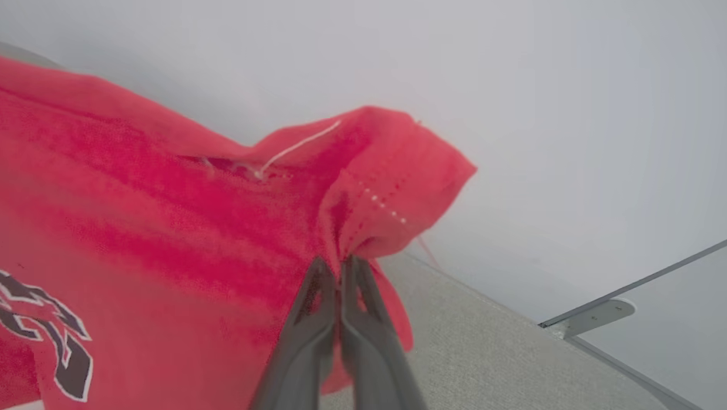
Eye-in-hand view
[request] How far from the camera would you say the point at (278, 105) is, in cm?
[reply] Its depth is about 54.5 cm.
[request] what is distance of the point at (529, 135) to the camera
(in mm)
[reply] 445 mm from the camera.
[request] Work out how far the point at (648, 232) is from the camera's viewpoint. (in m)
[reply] Maybe 0.489 m.
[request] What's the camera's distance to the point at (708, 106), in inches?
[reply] Approximately 14.1 in.
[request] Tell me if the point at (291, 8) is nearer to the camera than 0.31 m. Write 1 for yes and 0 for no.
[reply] 0
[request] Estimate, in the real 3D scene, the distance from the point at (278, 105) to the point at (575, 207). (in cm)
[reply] 42.1 cm
